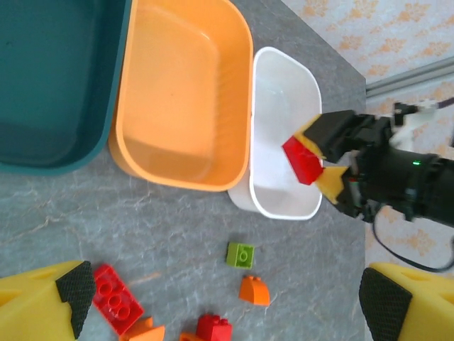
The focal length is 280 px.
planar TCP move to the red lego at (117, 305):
Left by 108 mm, down by 167 mm.
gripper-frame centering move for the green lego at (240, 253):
Right by 18 mm, down by 197 mm.
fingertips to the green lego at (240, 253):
301 mm.
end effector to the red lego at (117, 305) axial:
119 mm.
